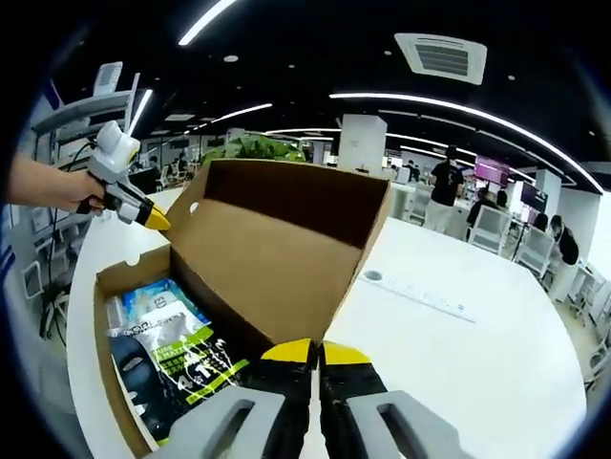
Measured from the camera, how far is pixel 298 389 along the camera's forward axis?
61 mm

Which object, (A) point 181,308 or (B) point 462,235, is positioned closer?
(A) point 181,308

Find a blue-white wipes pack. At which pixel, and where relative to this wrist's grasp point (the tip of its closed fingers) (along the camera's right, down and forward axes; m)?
(153, 298), offset (-0.262, 0.027, 0.104)

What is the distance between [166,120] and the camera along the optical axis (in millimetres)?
3954

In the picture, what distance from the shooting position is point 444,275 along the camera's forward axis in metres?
0.451

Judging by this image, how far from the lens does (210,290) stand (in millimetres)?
198

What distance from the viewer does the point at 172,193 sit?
3.701 ft

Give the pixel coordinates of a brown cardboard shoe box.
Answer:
(108, 354)

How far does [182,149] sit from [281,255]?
6.726 meters

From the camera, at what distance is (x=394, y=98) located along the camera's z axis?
343.2 centimetres

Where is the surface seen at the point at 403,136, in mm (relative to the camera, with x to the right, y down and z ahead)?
(2711, -3353, 5121)

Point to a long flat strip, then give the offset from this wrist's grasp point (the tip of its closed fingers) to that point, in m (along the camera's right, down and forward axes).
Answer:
(414, 292), offset (0.198, 0.042, 0.252)

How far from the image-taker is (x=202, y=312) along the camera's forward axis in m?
0.214

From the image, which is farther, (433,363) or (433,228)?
(433,228)

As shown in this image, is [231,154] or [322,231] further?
[231,154]

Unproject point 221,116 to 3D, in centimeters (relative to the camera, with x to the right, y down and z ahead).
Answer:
(-278.7, -388.0, 467.9)

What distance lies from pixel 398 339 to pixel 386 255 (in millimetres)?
300

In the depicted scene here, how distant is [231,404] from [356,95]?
4.508 m

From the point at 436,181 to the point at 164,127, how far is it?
6985 millimetres

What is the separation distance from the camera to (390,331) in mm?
279
